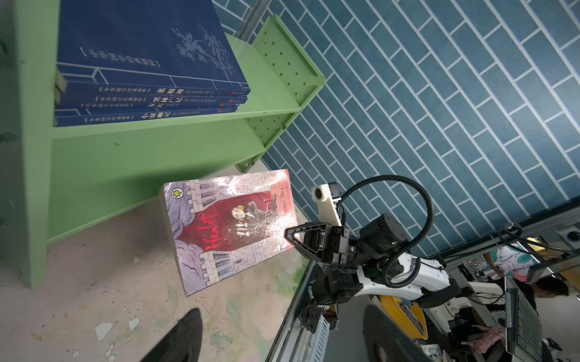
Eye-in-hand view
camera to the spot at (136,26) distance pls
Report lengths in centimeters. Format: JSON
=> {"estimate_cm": 14.6}
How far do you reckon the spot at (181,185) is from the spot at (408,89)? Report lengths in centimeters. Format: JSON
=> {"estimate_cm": 66.6}
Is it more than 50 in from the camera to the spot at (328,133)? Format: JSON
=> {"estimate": false}
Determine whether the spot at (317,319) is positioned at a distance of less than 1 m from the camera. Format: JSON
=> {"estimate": true}
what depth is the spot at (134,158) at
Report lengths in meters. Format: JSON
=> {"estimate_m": 0.314}
